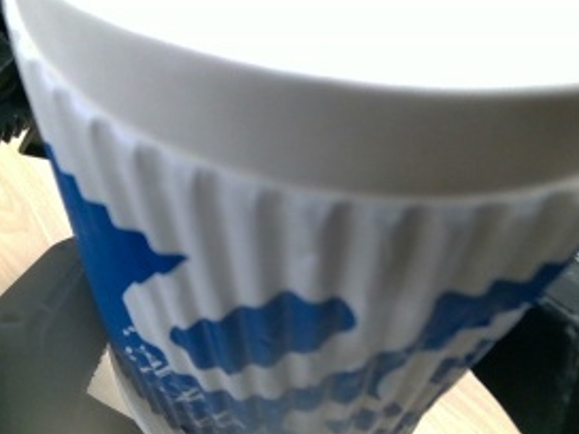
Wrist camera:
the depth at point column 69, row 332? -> Around 6.8 centimeters.
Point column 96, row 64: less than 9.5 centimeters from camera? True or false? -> True.
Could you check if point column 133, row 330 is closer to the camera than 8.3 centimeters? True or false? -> True.
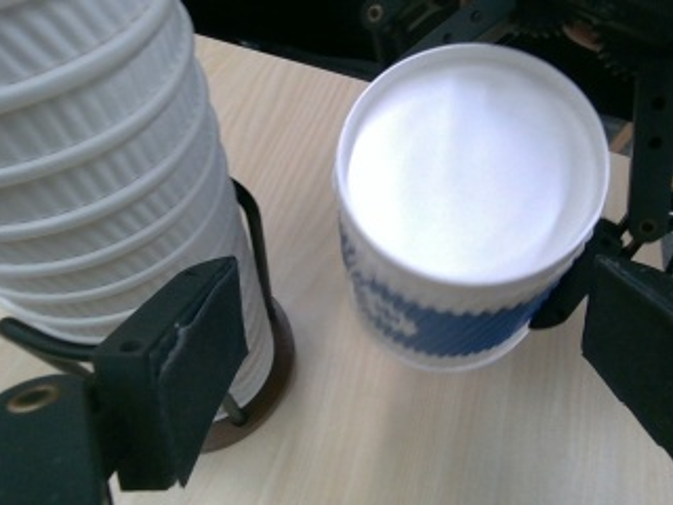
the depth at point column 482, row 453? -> Around 25.7 centimeters.
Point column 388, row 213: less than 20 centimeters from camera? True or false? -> True.
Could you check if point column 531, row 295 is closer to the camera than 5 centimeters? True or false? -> False.
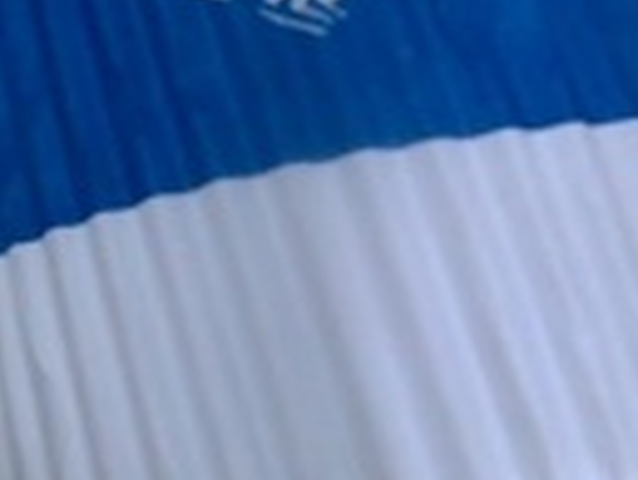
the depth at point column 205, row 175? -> Around 6.5 centimeters.
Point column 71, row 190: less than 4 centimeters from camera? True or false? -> False.
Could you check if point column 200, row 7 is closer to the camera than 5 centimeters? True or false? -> False.
